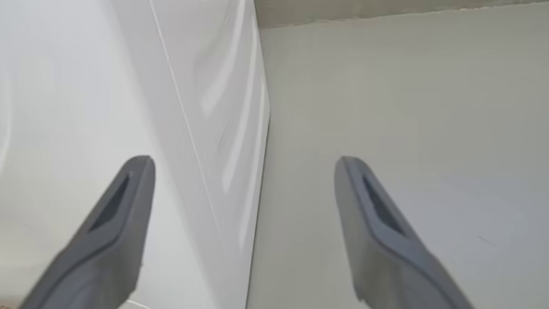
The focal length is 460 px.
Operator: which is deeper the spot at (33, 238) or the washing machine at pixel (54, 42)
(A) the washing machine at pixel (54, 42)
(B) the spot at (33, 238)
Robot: B
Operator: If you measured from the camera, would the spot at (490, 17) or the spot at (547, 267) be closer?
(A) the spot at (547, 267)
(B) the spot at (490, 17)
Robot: A
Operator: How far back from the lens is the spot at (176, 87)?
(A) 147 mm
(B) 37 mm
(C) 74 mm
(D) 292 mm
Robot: D
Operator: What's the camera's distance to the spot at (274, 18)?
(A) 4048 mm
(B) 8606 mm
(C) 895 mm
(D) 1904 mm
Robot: C
